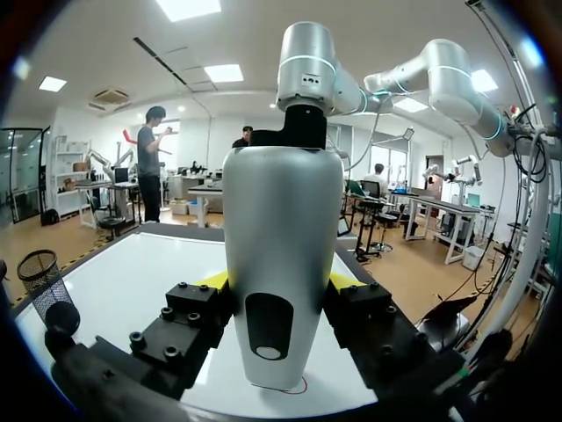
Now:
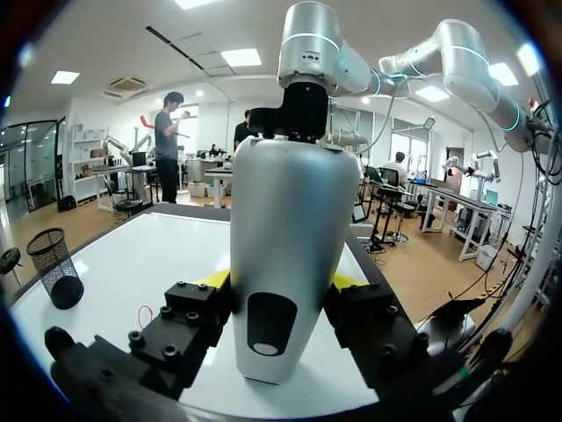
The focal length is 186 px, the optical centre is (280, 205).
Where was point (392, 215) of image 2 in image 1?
[374, 226]
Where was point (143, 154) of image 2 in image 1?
[125, 170]
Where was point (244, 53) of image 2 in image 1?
[227, 68]
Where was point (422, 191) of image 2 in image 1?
[404, 200]
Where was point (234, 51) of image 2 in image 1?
[218, 66]
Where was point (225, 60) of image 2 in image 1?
[208, 75]
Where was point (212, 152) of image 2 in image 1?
[193, 169]
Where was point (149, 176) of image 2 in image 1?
[131, 192]
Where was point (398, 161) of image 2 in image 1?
[377, 172]
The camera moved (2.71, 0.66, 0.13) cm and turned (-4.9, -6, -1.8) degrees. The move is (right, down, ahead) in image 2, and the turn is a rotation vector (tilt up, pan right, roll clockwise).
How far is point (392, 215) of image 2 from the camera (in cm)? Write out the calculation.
Match in image 1: (374, 226)
Lens distortion: too large to triangulate
Depth ≈ 317.6 cm
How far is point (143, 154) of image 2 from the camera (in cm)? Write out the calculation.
Match in image 1: (125, 170)
Lens distortion: too large to triangulate
Depth ≈ 221.3 cm
